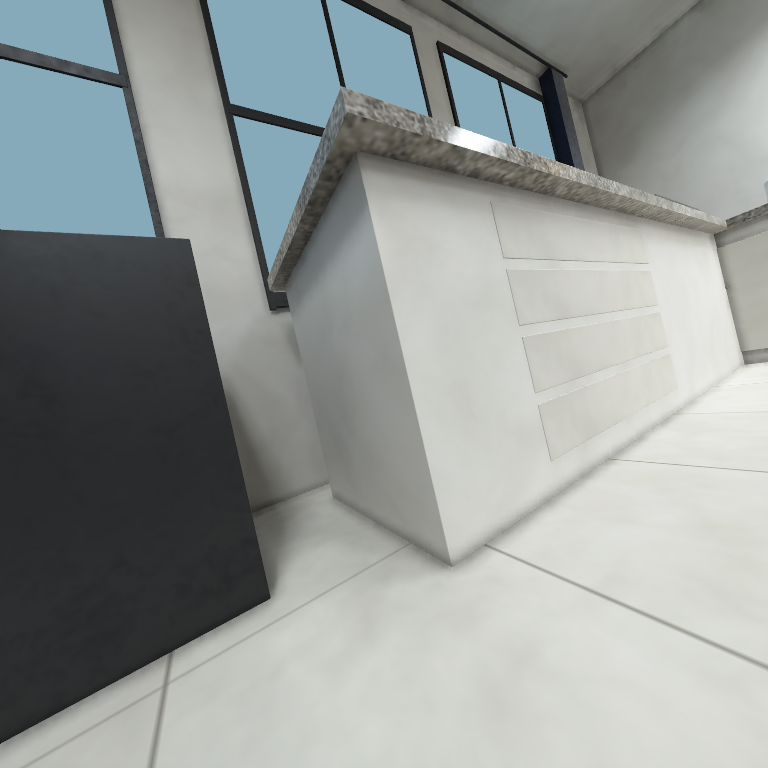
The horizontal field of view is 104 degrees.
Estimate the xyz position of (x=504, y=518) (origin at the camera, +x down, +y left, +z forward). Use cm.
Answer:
(31.5, -28.2, 70.3)

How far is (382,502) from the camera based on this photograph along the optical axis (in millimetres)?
830

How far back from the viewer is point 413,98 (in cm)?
201.0

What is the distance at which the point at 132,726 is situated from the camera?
1.400 ft

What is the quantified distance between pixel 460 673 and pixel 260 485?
3.556 feet

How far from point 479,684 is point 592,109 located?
495.6cm

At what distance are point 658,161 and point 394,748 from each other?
14.869ft

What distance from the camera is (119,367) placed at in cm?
56.7

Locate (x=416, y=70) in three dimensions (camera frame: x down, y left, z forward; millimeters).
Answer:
(-2153, -223, 2058)

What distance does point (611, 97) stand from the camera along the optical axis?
313.2 centimetres

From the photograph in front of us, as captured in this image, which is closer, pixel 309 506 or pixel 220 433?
pixel 220 433

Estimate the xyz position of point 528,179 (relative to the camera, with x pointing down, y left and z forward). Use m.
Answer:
(-0.590, -0.417, 0.865)

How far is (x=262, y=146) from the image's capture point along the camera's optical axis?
4.758 feet

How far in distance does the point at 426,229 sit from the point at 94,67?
1.561 metres

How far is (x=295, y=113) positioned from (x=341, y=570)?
2.065 metres

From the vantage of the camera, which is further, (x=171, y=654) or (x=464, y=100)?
(x=464, y=100)

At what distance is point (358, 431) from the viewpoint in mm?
875

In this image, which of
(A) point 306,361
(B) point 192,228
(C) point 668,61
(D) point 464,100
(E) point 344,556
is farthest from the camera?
(C) point 668,61

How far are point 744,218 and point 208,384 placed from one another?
2.998 m

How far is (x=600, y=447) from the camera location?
3.123 ft

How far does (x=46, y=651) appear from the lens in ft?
1.575

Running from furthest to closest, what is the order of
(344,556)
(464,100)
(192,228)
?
1. (464,100)
2. (192,228)
3. (344,556)

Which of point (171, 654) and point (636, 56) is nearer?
point (171, 654)
